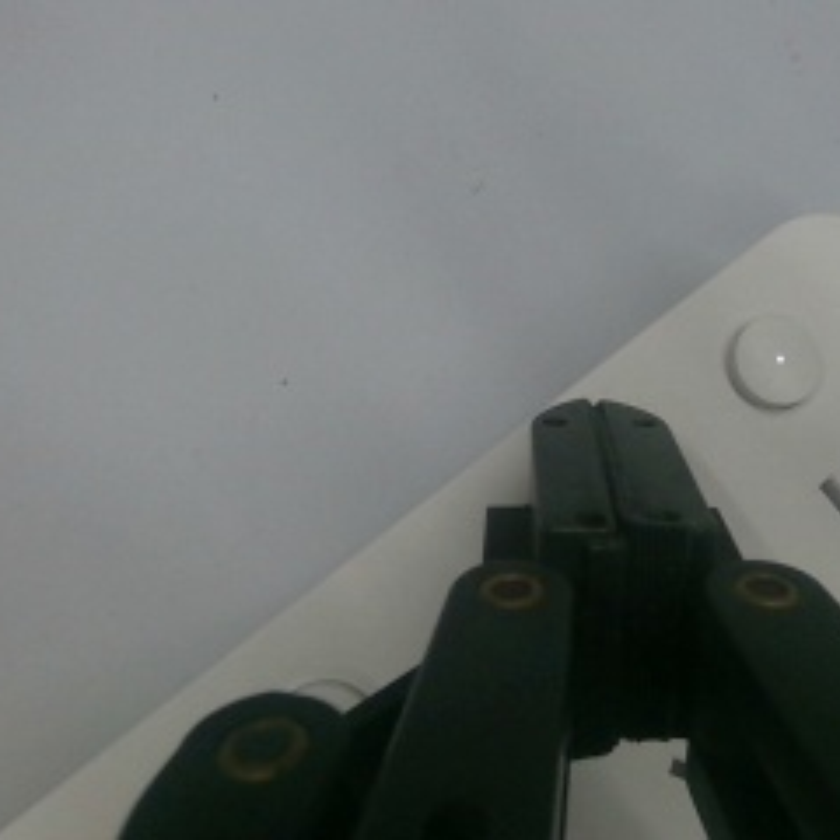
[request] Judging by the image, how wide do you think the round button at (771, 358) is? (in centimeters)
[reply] 1.5
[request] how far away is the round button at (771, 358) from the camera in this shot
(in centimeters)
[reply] 12.2
